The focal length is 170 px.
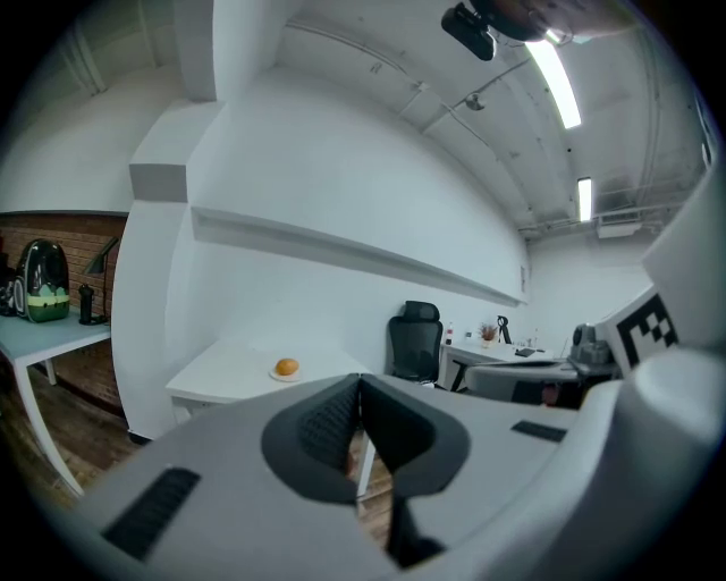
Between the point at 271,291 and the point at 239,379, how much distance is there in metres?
0.58

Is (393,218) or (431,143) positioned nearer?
(393,218)

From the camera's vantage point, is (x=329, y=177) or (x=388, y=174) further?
(x=388, y=174)

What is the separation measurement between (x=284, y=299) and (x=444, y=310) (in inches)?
59.75

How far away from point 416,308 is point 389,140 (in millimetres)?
1542

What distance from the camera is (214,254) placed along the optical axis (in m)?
0.81

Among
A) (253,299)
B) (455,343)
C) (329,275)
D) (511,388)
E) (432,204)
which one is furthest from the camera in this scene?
(455,343)

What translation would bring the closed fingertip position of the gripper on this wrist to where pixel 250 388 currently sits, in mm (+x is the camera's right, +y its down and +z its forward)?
(-375, 269, 343)

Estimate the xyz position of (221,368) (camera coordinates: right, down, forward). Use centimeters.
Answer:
(-55.0, 30.6, 52.0)

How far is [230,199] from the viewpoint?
71.7cm

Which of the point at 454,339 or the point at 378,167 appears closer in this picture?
the point at 378,167

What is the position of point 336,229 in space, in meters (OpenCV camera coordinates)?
(-0.162, -0.367, 1.001)

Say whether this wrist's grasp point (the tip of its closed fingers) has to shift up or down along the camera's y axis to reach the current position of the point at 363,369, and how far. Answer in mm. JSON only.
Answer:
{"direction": "down", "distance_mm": 342}

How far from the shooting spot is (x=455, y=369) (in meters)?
1.43

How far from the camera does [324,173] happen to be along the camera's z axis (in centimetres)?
97.1

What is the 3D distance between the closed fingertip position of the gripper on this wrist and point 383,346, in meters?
1.29

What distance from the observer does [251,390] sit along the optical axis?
0.44 metres

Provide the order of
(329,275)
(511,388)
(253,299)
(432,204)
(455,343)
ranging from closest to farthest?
(511,388) < (253,299) < (329,275) < (432,204) < (455,343)

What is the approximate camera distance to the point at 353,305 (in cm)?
121.1

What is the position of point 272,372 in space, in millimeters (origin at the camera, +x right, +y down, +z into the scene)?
(-358, 329, 595)

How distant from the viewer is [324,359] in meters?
0.89

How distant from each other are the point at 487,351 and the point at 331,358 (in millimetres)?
1397

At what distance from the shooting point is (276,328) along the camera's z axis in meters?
0.96

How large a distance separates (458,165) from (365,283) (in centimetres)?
217.3

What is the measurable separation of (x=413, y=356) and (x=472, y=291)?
1343 millimetres

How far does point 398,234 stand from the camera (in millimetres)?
1229

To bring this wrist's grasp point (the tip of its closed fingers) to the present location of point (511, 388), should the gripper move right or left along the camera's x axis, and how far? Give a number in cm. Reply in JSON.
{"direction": "right", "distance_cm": 9.6}
